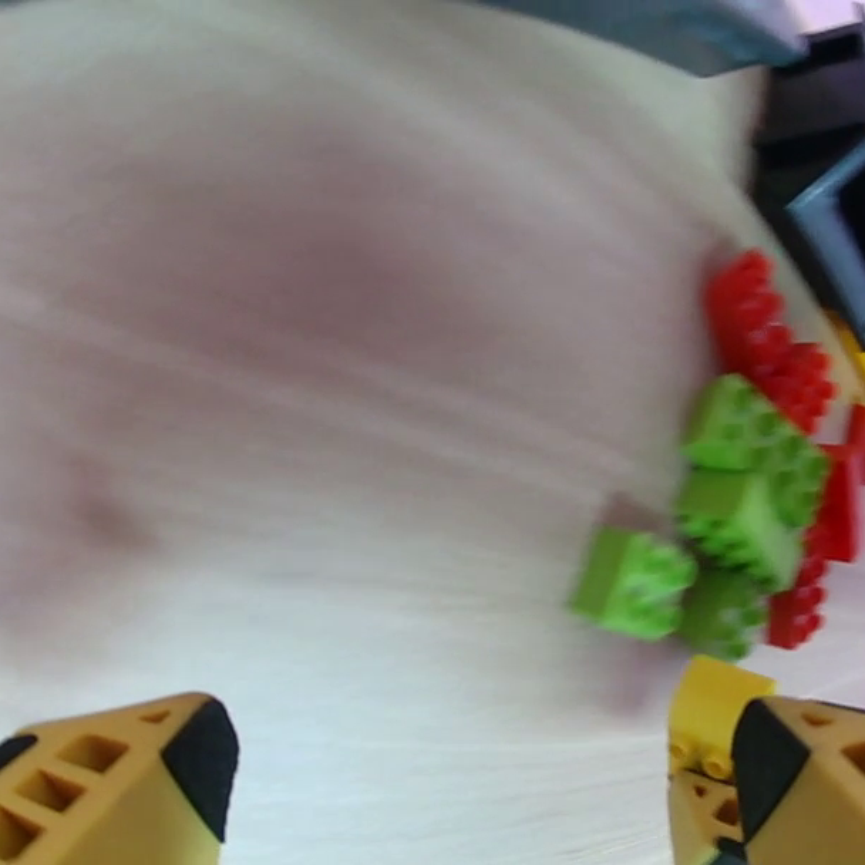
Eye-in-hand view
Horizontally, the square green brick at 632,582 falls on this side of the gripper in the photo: right
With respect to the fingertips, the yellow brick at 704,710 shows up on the right side of the frame.
